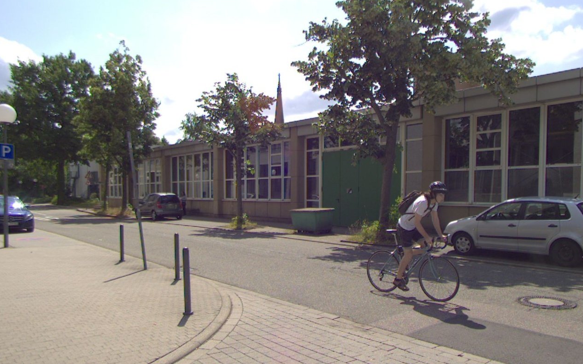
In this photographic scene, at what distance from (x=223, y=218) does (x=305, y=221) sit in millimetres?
8090

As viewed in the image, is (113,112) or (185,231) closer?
(185,231)

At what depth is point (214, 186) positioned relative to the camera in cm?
2860

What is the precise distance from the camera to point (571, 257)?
9.84 m

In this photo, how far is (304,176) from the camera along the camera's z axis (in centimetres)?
2299

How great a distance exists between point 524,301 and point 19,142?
191 feet

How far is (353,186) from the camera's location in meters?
20.4

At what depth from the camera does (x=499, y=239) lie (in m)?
11.0

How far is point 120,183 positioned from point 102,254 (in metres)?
22.8

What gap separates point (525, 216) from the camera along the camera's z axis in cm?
1062

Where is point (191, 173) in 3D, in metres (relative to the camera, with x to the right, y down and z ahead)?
(-7.04, -0.54, 32.01)

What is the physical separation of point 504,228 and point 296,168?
1293cm

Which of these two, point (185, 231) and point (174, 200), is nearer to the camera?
point (185, 231)

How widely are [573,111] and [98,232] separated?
1695 centimetres

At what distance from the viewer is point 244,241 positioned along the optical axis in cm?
1414

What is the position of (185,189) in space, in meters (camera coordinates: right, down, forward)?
(-7.70, 0.56, 32.97)

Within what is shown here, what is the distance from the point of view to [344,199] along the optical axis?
20797 millimetres

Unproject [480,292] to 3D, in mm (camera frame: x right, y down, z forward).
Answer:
(2973, 1668, 7084)

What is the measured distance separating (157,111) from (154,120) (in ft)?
4.47

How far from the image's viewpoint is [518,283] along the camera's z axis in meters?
7.78

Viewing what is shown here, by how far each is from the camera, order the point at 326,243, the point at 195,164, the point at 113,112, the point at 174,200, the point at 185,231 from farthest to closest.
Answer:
the point at 195,164 > the point at 113,112 > the point at 174,200 > the point at 185,231 > the point at 326,243

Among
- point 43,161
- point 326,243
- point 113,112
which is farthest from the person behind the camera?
point 43,161

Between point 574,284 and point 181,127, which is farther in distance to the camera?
point 181,127
